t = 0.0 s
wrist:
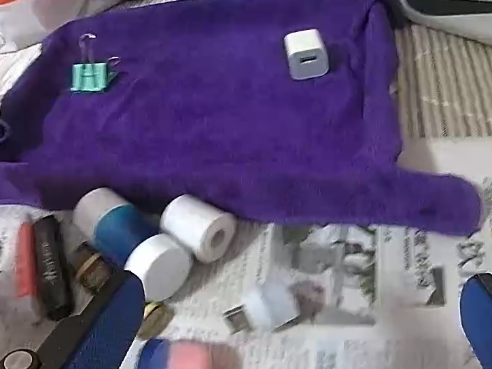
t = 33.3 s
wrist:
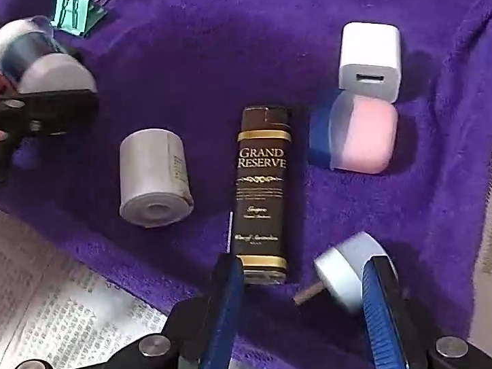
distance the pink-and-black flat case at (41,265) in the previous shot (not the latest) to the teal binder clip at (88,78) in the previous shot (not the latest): 18.9 cm.
